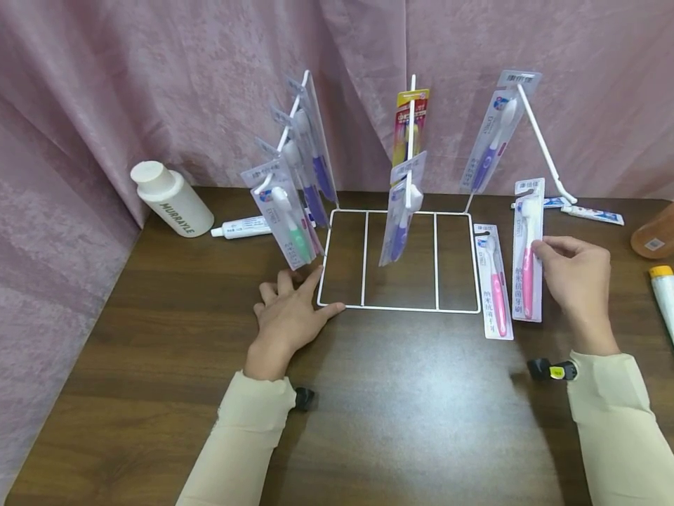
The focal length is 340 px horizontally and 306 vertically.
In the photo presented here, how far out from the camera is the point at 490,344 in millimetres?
482

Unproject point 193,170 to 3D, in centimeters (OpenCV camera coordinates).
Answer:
(-27.2, -17.5, 67.4)

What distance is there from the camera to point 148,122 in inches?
21.03

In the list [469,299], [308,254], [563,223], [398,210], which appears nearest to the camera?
[398,210]

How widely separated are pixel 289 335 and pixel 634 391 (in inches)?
14.70

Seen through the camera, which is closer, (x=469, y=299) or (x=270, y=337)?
(x=270, y=337)

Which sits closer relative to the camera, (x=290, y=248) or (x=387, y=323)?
(x=290, y=248)

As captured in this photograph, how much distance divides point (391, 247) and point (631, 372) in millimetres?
292

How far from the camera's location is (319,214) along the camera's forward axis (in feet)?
1.598

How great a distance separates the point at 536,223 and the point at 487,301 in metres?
0.151

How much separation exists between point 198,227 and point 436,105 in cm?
46.0

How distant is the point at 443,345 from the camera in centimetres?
48.9

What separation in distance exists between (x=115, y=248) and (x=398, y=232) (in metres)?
0.499

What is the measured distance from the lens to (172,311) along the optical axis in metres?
0.570

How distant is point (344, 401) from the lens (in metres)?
0.467

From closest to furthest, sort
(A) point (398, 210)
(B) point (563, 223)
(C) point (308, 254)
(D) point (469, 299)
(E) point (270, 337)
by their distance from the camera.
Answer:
(A) point (398, 210) < (E) point (270, 337) < (C) point (308, 254) < (D) point (469, 299) < (B) point (563, 223)

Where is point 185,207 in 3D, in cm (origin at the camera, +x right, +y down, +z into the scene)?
(-25.0, -8.3, 58.9)

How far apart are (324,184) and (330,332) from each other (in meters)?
0.250

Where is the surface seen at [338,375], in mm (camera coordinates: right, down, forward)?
(3, 194, 489)

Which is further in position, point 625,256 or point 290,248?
point 625,256

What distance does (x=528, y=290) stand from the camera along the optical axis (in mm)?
452

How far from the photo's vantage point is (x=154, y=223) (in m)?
0.667

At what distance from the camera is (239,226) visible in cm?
61.9
